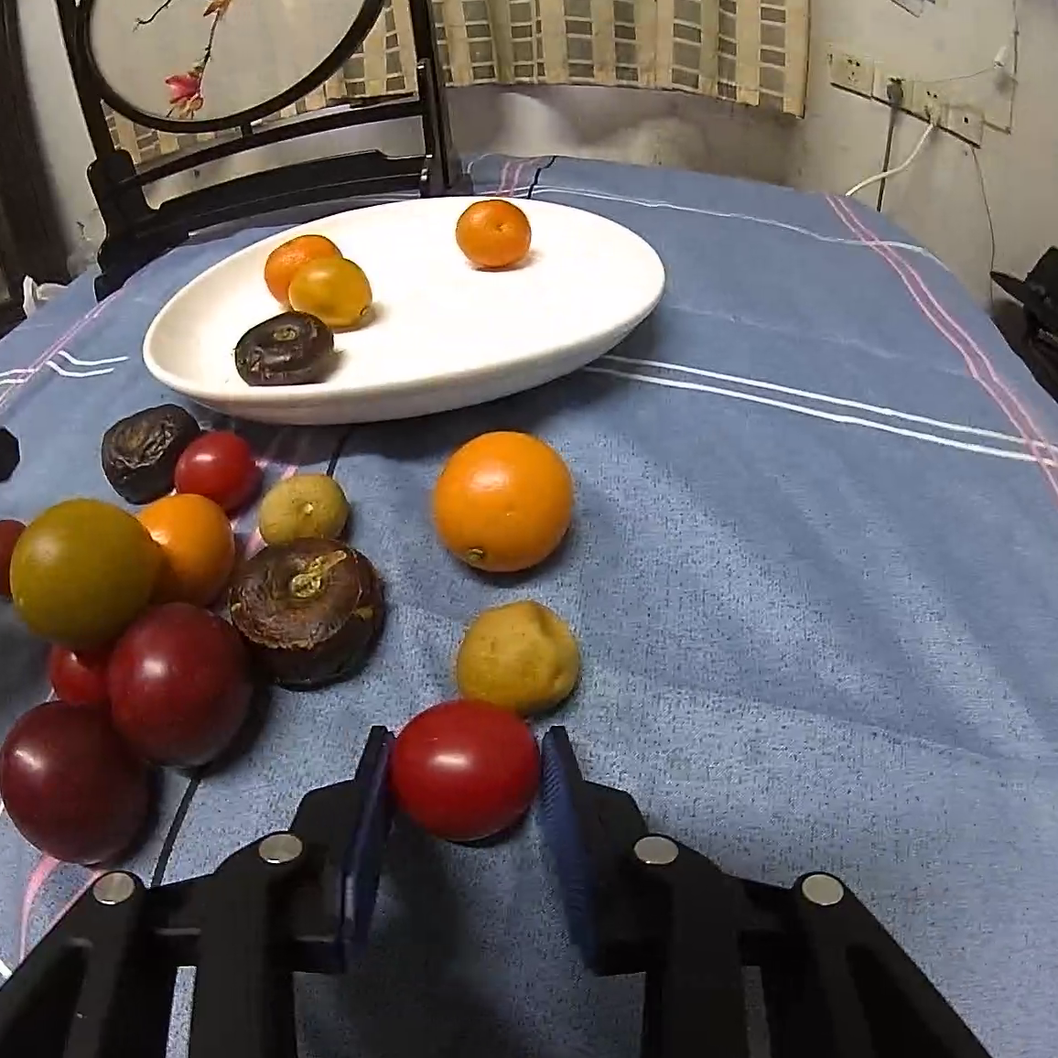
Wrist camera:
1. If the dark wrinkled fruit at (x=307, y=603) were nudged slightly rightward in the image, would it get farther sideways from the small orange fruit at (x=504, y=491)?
no
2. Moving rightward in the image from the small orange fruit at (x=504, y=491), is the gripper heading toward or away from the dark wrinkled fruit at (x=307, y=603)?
away from
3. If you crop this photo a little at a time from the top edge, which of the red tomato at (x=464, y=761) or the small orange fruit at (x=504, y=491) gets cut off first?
the small orange fruit
